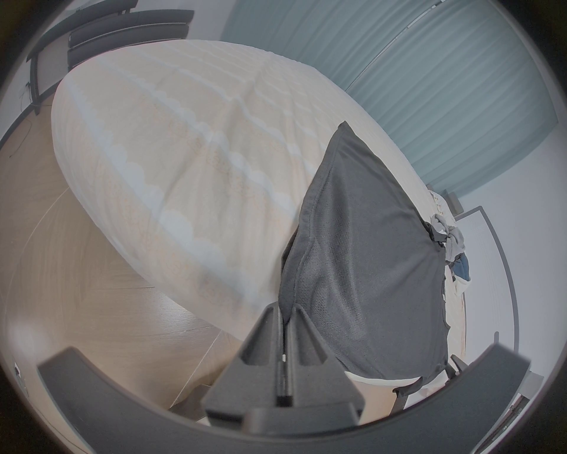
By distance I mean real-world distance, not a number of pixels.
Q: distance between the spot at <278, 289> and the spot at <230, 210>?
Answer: about 7 centimetres
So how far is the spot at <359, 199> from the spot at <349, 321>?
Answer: about 15 centimetres
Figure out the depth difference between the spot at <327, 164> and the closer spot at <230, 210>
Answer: about 8 centimetres
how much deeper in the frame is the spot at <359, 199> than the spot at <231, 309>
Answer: about 10 centimetres
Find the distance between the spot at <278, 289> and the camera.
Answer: about 10 centimetres
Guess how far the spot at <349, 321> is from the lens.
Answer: about 11 centimetres
